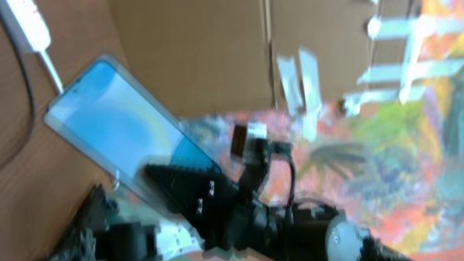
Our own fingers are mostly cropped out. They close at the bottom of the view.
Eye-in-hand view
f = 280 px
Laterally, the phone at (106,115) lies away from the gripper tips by 11.0 centimeters left.
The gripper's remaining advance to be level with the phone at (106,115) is 16.6 centimeters.
